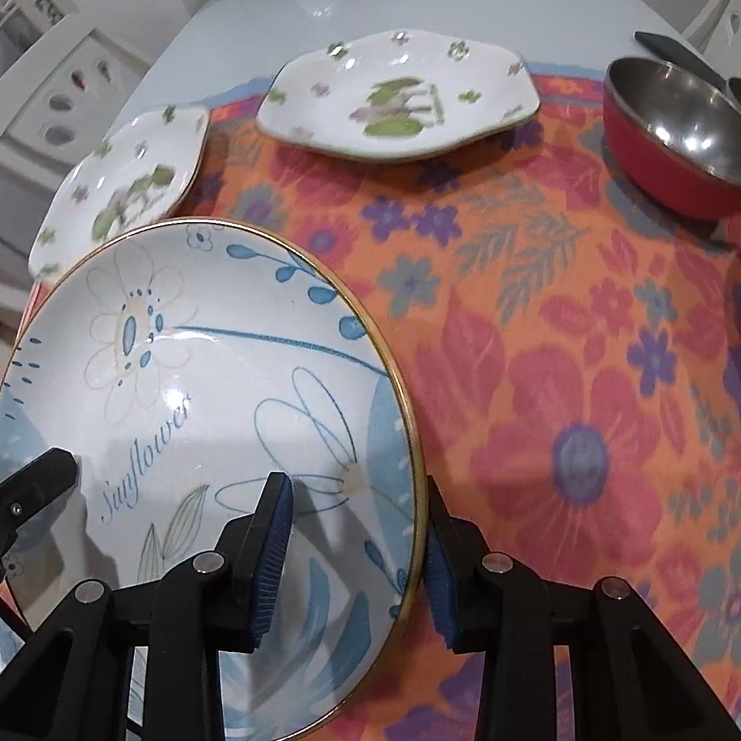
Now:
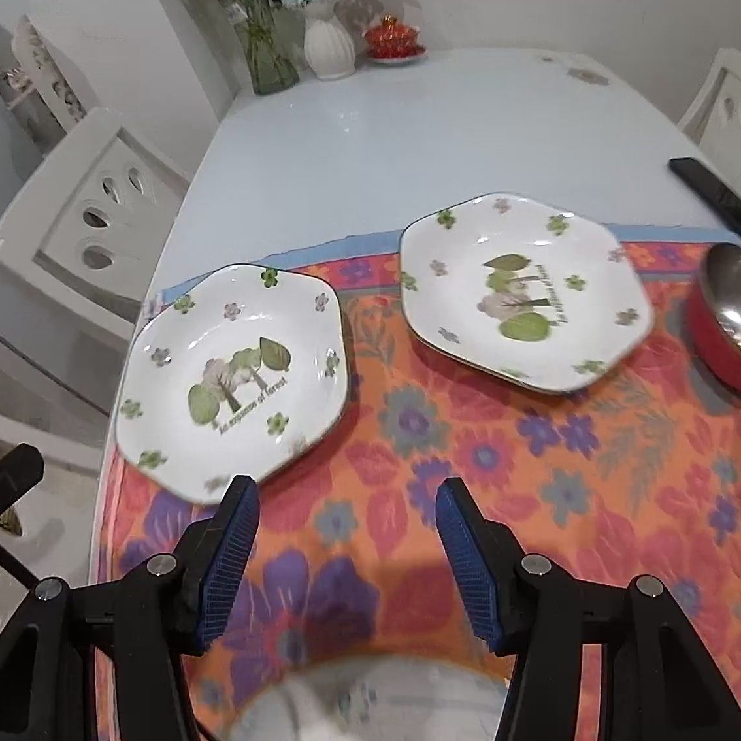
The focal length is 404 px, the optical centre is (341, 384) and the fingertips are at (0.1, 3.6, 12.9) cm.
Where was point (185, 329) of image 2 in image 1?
[102, 170]
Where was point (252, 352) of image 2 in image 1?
[148, 178]
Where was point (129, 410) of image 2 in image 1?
[45, 238]
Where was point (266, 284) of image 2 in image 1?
[166, 121]
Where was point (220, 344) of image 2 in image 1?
[126, 177]
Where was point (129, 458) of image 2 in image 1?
[35, 273]
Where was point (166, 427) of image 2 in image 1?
[69, 246]
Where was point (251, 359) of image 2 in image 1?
[145, 184]
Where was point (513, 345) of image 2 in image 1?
[373, 140]
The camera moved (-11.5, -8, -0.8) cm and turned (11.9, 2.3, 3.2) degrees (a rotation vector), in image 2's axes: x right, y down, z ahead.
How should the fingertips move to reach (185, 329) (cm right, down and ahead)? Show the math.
Match in image 1: (102, 170)
Lens distortion: too large to triangulate
Depth ~ 32.5 cm
Right of the camera ~ -13.4 cm
Down from the camera ~ -4.7 cm
Offset = (right, down, depth) - fingertips = (-13.4, -4.7, 32.5) - (0.1, 3.6, 12.9) = (-13.5, -8.3, 19.6) cm
Would the fingertips close on that exact spot? no
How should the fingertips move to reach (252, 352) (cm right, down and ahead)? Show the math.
Match in image 1: (148, 178)
Lens distortion: too large to triangulate
Depth ~ 31.2 cm
Right of the camera = (x - centre x) * depth / focal length = (252 - 341) * 31.2 / 404 = -6.9 cm
Down from the camera = (y - centre y) * depth / focal length = (352 - 384) * 31.2 / 404 = -2.5 cm
Offset = (right, down, depth) - fingertips = (-6.9, -2.5, 31.2) - (0.1, 3.6, 12.9) = (-7.0, -6.1, 18.3) cm
Would the fingertips close on that exact spot? no
